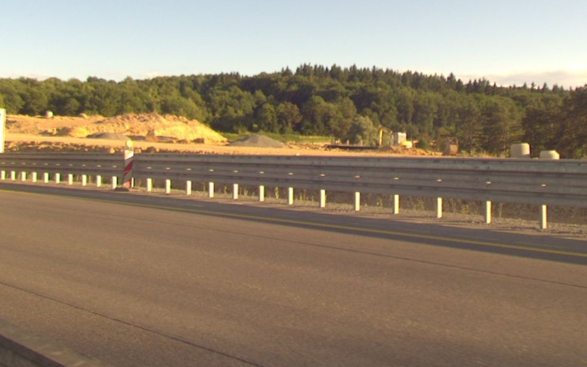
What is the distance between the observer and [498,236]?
918 cm

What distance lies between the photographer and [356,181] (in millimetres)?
12688

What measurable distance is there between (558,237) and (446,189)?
2.63m

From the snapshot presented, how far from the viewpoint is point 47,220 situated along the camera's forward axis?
11.9 m

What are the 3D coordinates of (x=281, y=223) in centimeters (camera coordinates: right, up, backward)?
(-20, -67, -1075)

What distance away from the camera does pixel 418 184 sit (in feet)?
38.1

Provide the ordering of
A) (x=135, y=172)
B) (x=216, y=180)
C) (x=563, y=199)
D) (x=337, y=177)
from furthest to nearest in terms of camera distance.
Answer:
(x=135, y=172), (x=216, y=180), (x=337, y=177), (x=563, y=199)

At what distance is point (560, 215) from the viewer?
15433 mm

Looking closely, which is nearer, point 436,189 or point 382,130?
point 436,189

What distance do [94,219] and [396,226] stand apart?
5669mm

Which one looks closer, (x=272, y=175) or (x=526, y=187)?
(x=526, y=187)

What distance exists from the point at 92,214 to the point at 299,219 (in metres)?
4.33

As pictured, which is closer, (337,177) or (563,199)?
(563,199)

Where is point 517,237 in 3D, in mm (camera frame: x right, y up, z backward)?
(3295, -766, -9042)

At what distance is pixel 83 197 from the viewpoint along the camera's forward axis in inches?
684

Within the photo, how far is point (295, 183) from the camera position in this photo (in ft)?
46.2

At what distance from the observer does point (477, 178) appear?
10.7 meters

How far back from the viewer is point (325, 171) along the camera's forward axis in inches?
529

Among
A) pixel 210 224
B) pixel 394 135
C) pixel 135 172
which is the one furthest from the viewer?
pixel 394 135

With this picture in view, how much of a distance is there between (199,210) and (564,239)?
24.5 feet

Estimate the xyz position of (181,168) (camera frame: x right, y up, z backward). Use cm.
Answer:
(-306, 40, -1710)

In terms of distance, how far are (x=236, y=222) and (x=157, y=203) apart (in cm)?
427

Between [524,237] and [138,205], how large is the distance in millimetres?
8806
